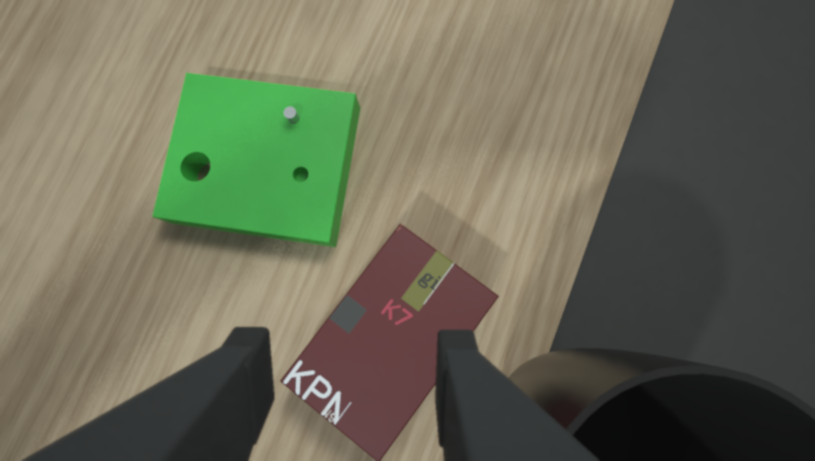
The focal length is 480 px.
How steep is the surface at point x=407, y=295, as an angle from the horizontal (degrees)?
about 0°

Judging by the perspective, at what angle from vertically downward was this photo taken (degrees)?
about 10°

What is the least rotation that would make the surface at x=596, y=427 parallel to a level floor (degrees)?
about 0°

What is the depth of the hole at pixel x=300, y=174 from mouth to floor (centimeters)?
about 0.9 cm

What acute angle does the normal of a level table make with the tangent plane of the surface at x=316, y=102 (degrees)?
about 90°

